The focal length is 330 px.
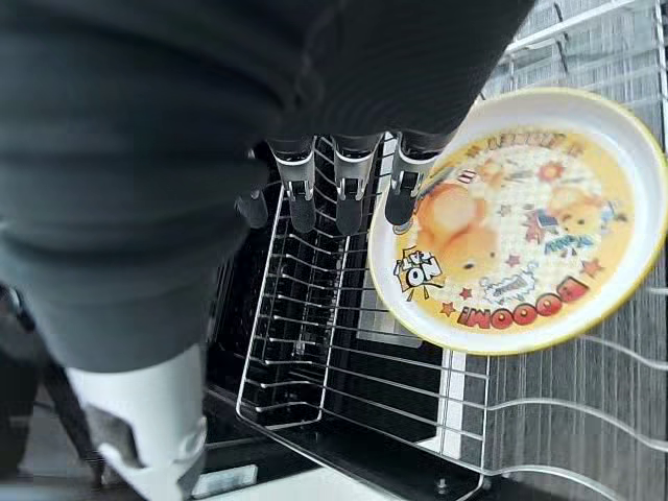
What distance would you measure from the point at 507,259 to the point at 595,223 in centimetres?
5.6

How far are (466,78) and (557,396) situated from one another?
0.860ft

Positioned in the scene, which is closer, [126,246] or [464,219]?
[126,246]

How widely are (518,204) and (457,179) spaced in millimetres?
50

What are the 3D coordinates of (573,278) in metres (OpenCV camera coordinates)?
(0.170, 0.005, 0.215)

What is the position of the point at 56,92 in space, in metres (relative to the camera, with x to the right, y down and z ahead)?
(-0.031, -0.021, 0.038)

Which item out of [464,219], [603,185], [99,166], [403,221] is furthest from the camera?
[464,219]

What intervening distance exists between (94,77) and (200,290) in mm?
42

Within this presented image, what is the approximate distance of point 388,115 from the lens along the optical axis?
0.076m

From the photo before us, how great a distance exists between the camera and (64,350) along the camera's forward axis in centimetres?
6.7

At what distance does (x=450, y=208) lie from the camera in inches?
10.67

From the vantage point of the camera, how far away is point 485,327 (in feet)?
0.784

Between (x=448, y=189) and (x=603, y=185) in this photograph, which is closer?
(x=603, y=185)

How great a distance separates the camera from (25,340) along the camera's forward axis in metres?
0.170

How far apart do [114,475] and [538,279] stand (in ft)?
1.003

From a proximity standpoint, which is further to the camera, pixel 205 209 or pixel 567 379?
pixel 567 379

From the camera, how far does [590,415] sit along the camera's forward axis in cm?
22.6

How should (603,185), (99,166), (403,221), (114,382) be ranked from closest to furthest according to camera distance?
(99,166) < (114,382) < (403,221) < (603,185)

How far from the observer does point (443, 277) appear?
266 millimetres

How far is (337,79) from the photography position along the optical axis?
2.49 inches

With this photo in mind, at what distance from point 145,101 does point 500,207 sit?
0.875ft

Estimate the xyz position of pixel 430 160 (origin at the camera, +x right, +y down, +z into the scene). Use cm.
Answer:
(4.1, -4.0, 11.8)

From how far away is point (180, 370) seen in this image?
0.079 metres
